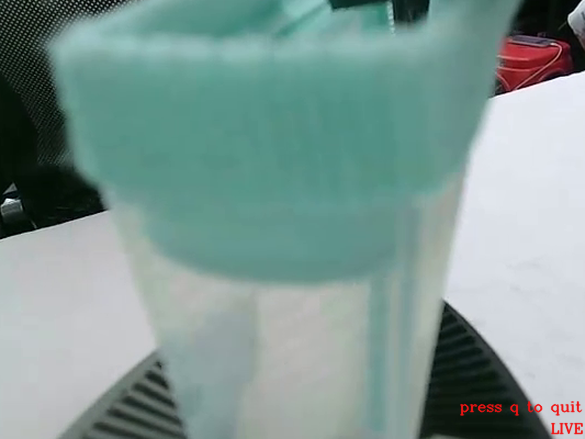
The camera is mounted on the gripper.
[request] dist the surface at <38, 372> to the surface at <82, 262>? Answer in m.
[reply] 0.113 m
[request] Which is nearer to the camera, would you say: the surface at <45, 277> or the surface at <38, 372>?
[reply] the surface at <38, 372>
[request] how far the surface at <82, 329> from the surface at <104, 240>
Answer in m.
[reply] 0.109 m
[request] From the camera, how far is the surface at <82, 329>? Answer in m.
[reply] 0.340 m
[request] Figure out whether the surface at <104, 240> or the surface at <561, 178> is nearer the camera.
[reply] the surface at <561, 178>
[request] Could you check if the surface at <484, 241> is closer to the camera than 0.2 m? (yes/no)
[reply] no
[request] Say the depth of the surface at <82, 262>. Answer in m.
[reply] 0.410 m
